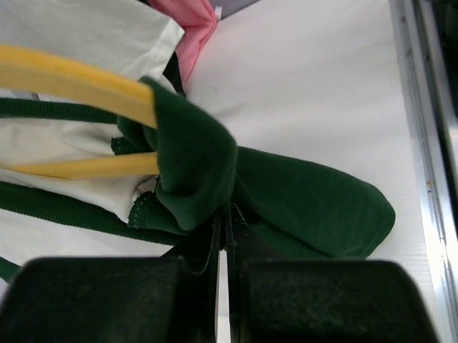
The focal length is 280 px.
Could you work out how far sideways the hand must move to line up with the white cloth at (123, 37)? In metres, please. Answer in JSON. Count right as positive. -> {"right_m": -0.118}
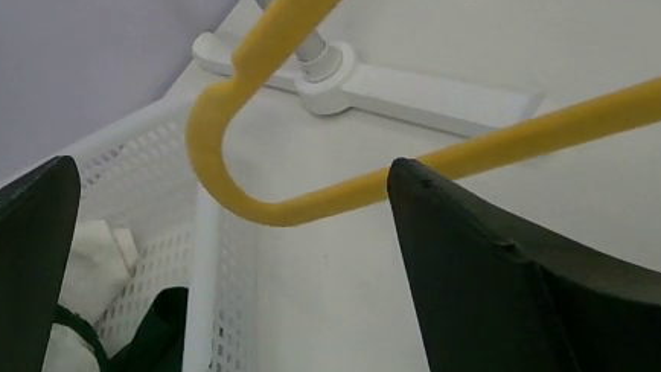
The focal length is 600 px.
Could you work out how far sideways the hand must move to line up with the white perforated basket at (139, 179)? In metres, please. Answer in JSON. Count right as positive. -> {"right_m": -0.088}
